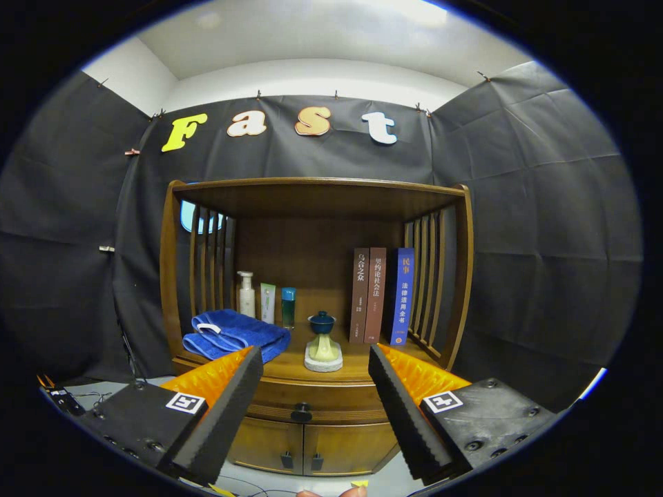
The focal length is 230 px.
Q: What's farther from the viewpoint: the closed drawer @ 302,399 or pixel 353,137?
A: pixel 353,137
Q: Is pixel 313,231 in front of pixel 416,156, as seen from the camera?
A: yes
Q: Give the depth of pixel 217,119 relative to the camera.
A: 106.1 cm
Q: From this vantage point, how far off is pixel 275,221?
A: 69.3 cm
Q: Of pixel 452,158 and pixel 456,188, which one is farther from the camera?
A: pixel 452,158
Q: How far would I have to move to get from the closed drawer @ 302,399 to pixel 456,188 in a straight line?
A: 52.5 cm
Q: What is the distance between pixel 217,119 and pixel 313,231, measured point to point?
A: 115.7 cm
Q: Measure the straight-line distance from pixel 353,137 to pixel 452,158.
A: 56.3 cm
